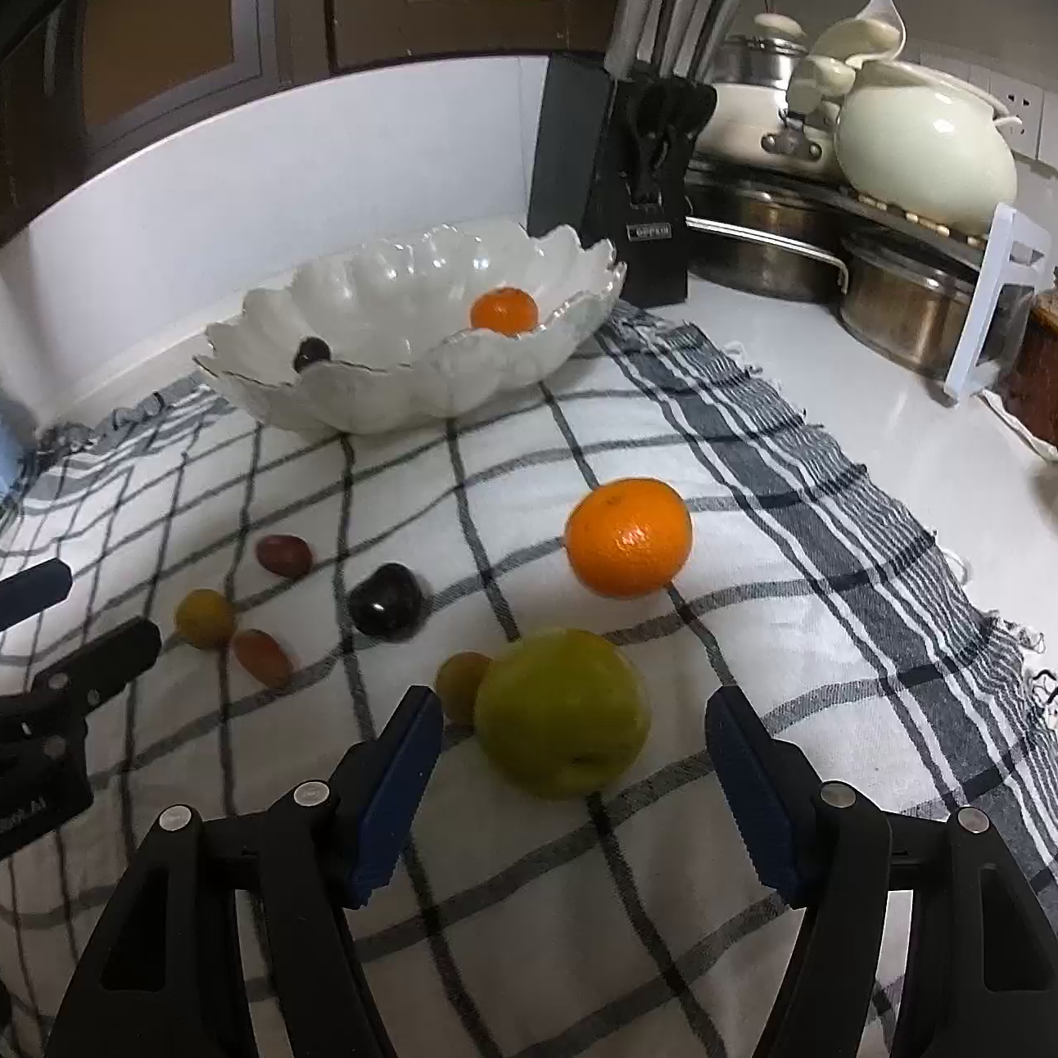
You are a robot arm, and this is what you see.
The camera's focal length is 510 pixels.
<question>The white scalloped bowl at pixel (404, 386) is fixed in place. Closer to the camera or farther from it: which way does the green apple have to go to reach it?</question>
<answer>Farther.</answer>
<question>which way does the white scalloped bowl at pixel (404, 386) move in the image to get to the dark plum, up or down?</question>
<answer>Down.</answer>
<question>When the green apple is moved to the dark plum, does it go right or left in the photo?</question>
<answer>Left.</answer>
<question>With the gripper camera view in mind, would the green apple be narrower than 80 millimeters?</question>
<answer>Yes.</answer>
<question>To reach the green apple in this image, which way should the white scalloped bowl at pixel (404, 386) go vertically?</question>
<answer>Down.</answer>
